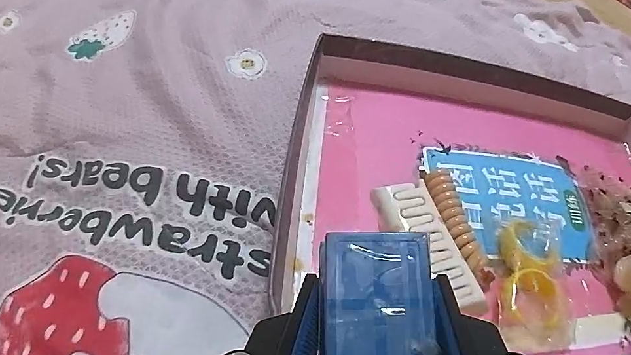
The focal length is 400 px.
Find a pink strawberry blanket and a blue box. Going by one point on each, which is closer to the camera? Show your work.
Pink strawberry blanket: pixel (67, 180), depth ≈ 19.0 cm
Blue box: pixel (379, 310), depth ≈ 9.5 cm
Compare the depths: 9.5 < 19.0
Closer: blue box
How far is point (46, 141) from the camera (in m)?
0.199
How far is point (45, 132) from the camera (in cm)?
20.2
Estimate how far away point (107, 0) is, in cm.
30.9
